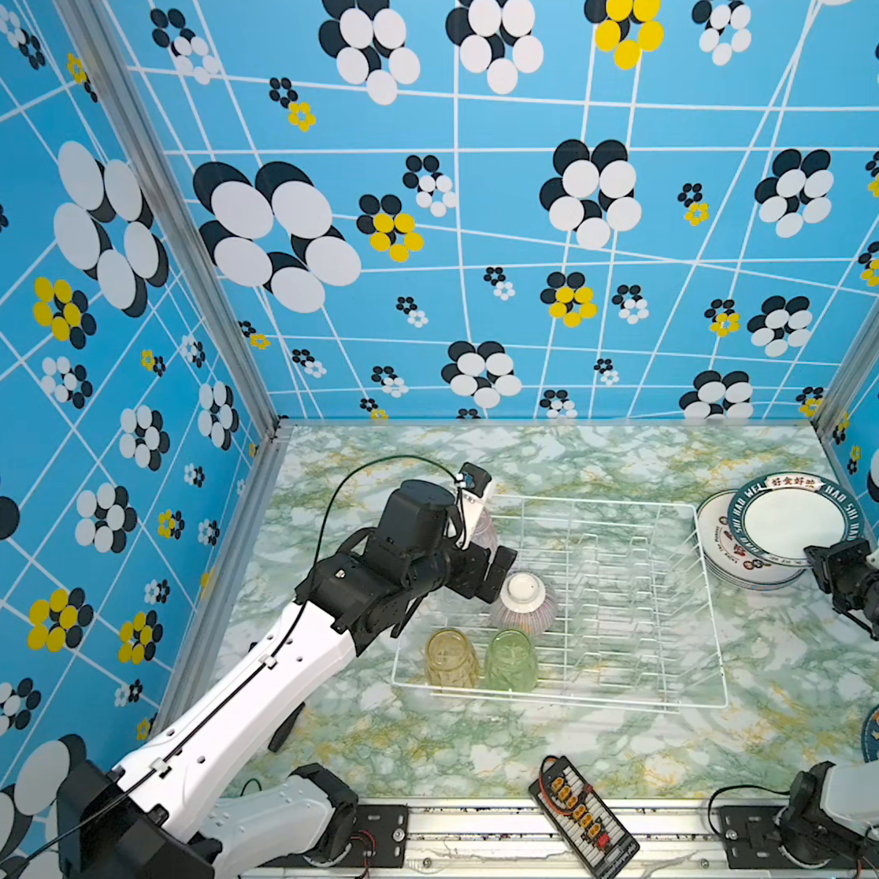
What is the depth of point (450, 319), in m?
1.081
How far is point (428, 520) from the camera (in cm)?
56.4
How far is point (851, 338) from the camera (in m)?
1.096
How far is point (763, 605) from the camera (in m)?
0.959
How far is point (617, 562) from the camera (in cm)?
101.6
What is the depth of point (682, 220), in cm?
93.6
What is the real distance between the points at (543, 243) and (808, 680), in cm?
81.0
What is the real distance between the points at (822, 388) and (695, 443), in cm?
28.5
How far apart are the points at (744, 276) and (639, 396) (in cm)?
31.1
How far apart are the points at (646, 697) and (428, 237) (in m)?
0.808
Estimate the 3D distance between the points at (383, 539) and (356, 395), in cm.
72.3
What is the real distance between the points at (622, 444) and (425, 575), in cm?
68.9
